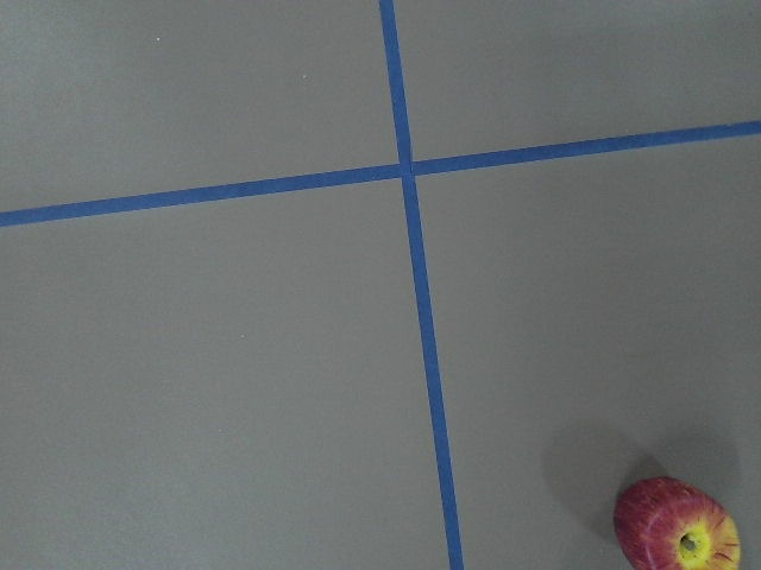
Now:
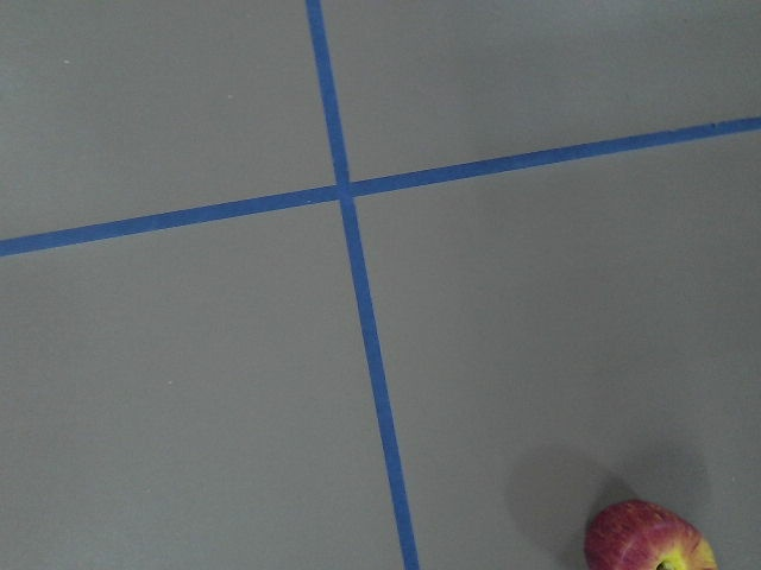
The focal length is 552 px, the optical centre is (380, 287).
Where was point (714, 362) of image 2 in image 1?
[753, 352]
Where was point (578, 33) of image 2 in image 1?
[641, 26]
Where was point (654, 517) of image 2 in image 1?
[683, 492]
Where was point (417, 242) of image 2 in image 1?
[473, 221]
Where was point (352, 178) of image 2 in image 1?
[414, 158]
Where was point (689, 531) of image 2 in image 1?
[715, 508]
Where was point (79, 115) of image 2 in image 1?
[169, 90]
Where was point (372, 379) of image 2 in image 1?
[423, 346]
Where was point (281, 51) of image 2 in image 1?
[355, 35]
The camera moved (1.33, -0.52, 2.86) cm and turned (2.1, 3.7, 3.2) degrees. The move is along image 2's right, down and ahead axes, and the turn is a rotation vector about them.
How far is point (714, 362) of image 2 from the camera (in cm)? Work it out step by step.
Same point in image 1: (753, 352)
Lens distortion: small
With the camera's turn undone = (753, 352) rotated by (-2.1, -3.7, -3.2) degrees = (708, 350)
Disparity in y = 350 − 362 = -12 px
Pixels from centre = 350 − 287 = 63 px
Depth = (focal length × move down − pixels from centre × move ahead) / disparity = (552 × (-0.52) − 63 × 2.86) / (-12) = (-287.04 − 180.18) / (-12) = -467.22 / (-12) = 38.9 cm
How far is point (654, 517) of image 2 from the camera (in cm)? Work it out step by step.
Same point in image 1: (683, 492)
Lens distortion: small
With the camera's turn undone = (683, 492) rotated by (-2.1, -3.7, -3.2) degrees = (653, 492)
Disparity in y = 492 − 517 = -25 px
Pixels from centre = 492 − 287 = 205 px
Depth = (focal length × move down − pixels from centre × move ahead) / disparity = (552 × (-0.52) − 205 × 2.86) / (-25) = (-287.04 − 586.3) / (-25) = -873.34 / (-25) = 34.9 cm
